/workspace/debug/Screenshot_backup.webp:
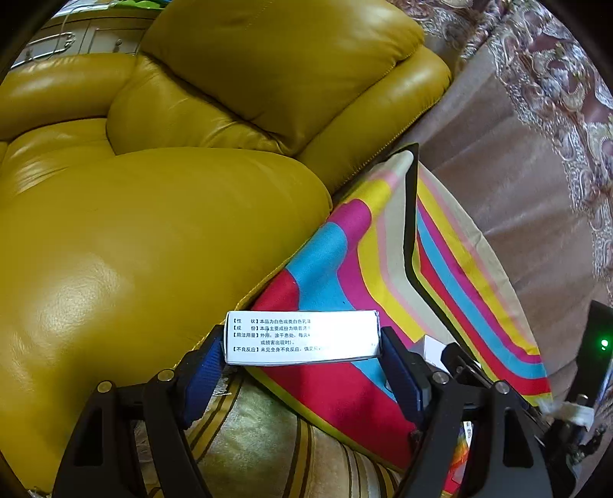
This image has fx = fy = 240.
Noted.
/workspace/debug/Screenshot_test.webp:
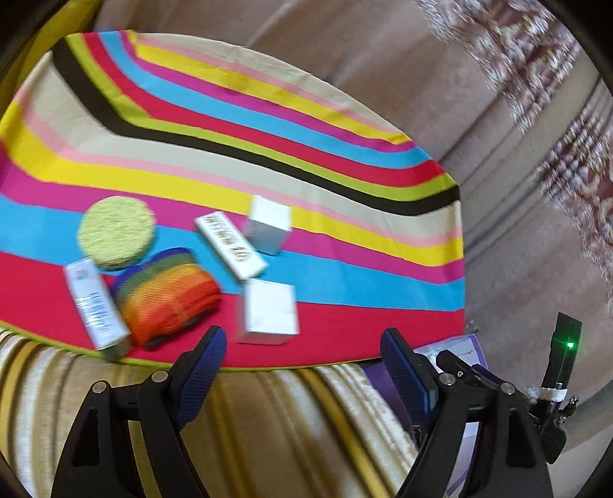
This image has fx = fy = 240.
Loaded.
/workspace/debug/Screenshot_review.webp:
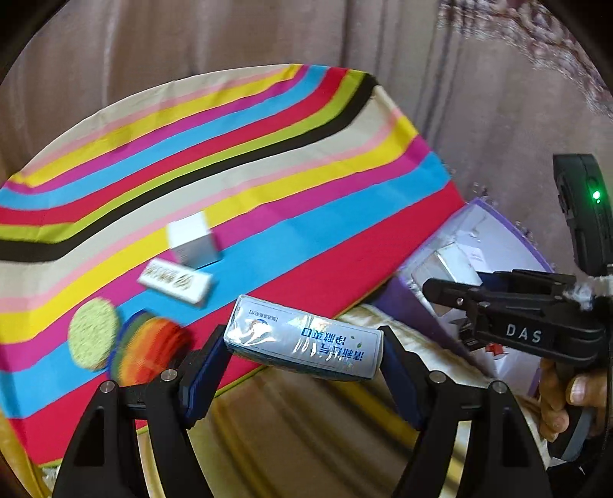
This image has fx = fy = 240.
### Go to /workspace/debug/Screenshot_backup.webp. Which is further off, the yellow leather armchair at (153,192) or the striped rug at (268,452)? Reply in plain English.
Of the yellow leather armchair at (153,192) and the striped rug at (268,452), the one sitting further away is the yellow leather armchair.

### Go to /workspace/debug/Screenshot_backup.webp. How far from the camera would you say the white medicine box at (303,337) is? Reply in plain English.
The camera is separated from the white medicine box at (303,337) by 9.9cm.

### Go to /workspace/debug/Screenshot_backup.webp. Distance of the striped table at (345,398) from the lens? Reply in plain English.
The distance from the camera to the striped table at (345,398) comes out to 18.1cm.

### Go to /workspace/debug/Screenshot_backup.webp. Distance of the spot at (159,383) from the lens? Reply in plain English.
Looking through the camera, the spot at (159,383) is about 6.5cm away.

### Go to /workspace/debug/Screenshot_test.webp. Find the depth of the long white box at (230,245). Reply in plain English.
The long white box at (230,245) lies at roughly 21.3cm from the camera.

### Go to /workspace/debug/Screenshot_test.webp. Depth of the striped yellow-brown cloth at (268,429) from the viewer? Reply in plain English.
The camera depth at the striped yellow-brown cloth at (268,429) is 12.2cm.

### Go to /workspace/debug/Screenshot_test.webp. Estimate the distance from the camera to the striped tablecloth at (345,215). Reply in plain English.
The striped tablecloth at (345,215) is at a depth of 39.3cm.

